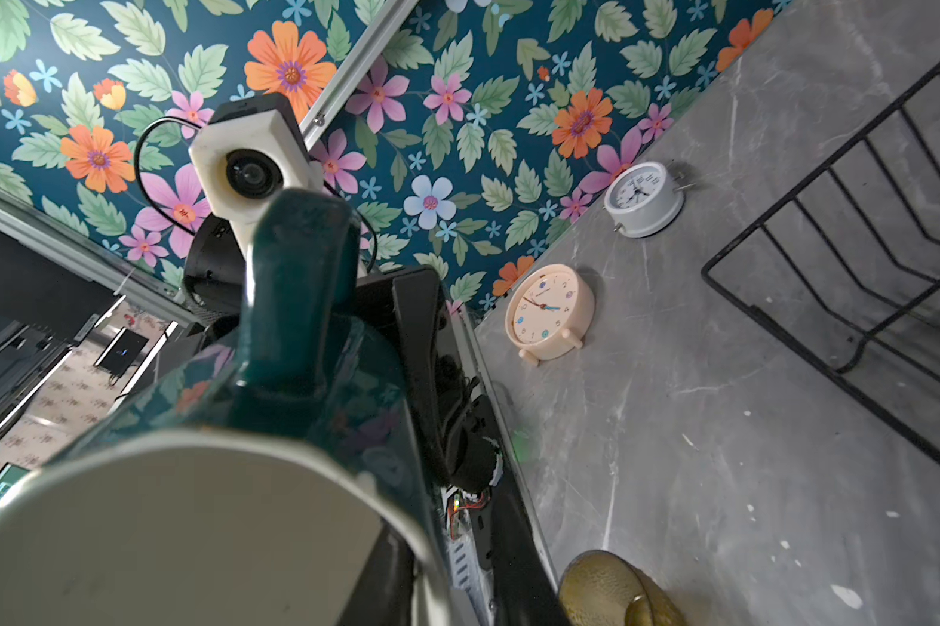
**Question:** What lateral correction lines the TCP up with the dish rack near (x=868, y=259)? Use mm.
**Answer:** Looks like 347 mm right.

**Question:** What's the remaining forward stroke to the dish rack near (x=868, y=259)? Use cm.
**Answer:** 24.0 cm along the approach axis.

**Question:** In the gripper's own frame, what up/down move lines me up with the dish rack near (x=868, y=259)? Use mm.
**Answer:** It's 44 mm down.

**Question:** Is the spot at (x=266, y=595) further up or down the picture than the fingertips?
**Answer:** The spot at (x=266, y=595) is further down in the picture.

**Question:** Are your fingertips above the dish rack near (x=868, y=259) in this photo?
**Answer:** No.

